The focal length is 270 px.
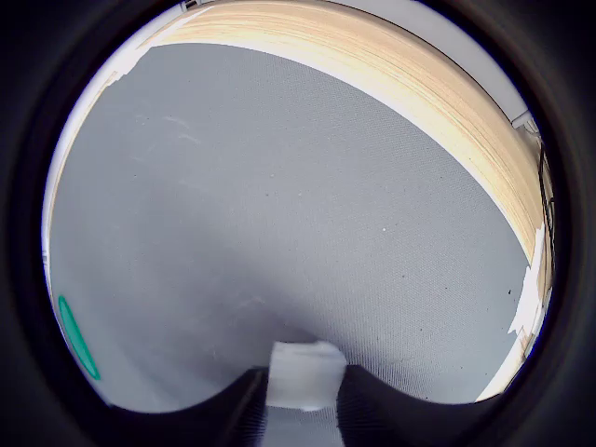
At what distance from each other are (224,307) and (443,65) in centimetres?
17.3

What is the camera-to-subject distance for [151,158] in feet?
0.291

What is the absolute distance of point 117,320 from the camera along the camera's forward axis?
83 mm

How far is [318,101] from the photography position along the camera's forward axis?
8.9cm

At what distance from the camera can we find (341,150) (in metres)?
0.087

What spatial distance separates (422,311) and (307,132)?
77mm

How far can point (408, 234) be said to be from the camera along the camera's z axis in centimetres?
8.4

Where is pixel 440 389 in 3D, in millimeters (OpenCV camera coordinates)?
(68, 77, 77)

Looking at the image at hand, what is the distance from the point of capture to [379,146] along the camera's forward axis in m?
0.087

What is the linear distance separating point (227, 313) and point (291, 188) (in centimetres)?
4.7

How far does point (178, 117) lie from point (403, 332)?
0.409ft

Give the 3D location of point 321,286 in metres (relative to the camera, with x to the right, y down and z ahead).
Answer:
(0.007, 0.018, 0.083)

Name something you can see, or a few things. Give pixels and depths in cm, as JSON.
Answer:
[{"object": "white terminal", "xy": [303, 375], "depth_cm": 6.7}]

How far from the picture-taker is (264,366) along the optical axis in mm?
81

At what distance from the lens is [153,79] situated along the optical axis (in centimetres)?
9.4
